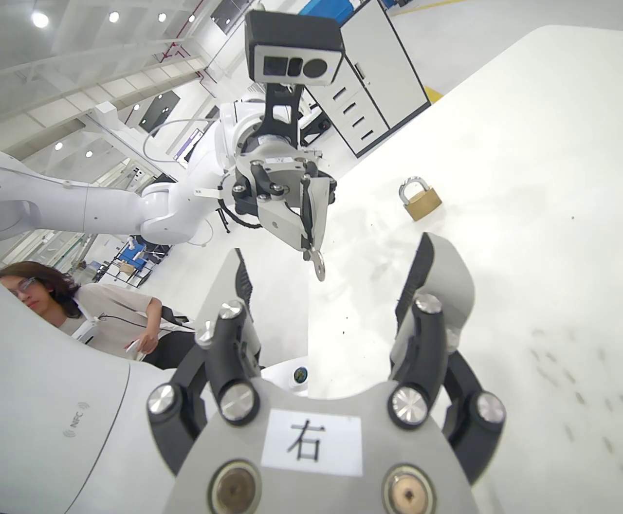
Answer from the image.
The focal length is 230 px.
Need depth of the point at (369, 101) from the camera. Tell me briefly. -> Maybe 71.0 inches.
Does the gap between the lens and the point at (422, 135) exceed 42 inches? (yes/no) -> No
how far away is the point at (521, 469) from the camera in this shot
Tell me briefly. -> Roughly 5.3 inches from the viewpoint.
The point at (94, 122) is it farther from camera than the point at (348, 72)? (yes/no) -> Yes
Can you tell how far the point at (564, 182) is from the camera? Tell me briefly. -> Its depth is about 8.6 inches.
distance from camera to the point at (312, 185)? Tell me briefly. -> Looks like 6.5 inches.
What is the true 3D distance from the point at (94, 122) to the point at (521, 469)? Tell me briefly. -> Roughly 215.9 inches in a straight line.
